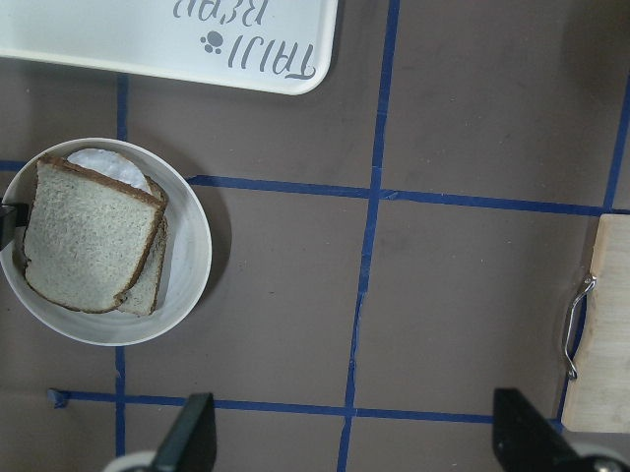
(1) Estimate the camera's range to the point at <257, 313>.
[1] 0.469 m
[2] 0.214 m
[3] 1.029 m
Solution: 1
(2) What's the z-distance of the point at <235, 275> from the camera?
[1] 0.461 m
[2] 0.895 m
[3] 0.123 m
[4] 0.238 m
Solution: 1
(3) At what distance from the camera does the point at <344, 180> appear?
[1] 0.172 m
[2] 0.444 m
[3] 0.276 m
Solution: 2
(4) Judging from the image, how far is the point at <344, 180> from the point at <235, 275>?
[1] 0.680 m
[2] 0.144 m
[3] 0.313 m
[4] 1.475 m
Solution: 2
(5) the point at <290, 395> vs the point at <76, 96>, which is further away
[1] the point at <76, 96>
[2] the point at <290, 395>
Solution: 2
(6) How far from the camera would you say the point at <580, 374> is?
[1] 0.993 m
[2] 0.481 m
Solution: 2
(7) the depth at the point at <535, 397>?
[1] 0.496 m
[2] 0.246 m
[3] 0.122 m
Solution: 1
